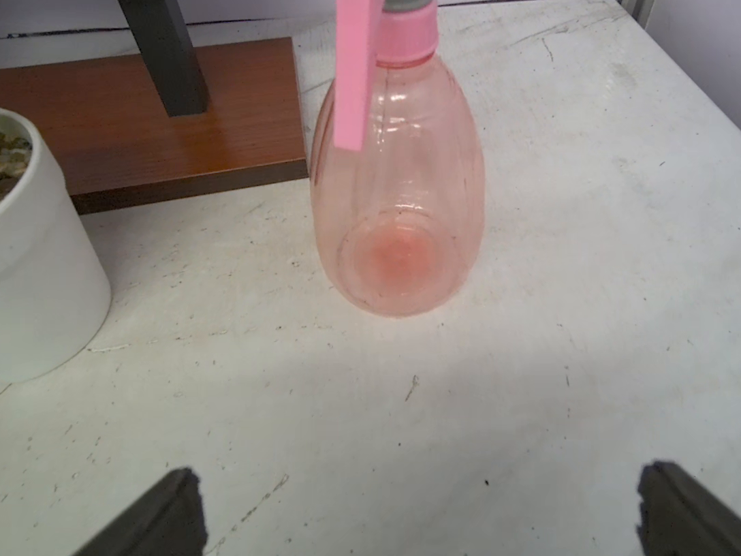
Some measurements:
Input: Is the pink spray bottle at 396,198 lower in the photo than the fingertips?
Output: no
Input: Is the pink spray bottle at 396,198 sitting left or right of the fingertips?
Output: left
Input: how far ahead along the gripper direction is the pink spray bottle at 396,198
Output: 11.0 centimeters
